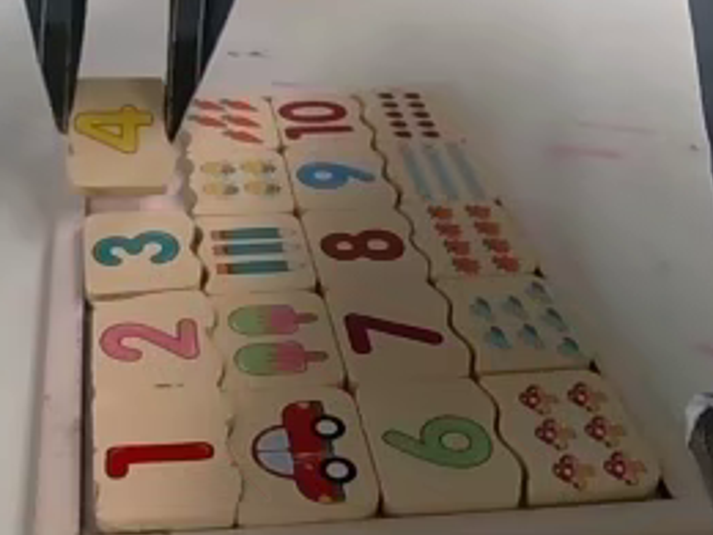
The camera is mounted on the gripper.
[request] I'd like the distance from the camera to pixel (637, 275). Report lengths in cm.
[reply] 28.9 cm from the camera.
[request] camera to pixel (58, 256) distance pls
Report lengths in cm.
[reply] Pixel (58, 256) sits about 27.1 cm away.
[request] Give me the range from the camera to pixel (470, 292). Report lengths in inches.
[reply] Its depth is about 10.5 in.
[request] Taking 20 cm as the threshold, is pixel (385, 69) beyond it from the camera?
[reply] Yes
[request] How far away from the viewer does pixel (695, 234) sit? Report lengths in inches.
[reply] Looks like 12.2 in.
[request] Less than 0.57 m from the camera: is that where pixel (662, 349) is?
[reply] Yes
